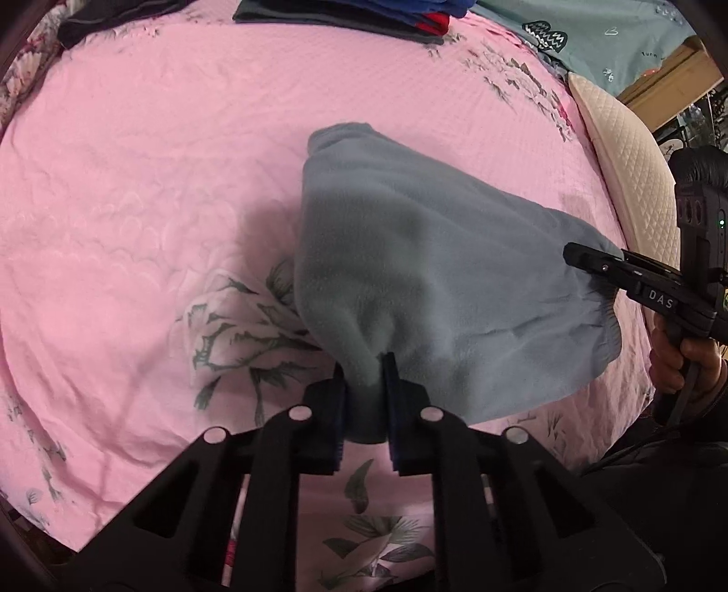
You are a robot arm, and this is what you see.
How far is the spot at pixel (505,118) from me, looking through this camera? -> ~0.260 metres.
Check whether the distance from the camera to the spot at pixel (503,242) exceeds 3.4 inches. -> Yes.
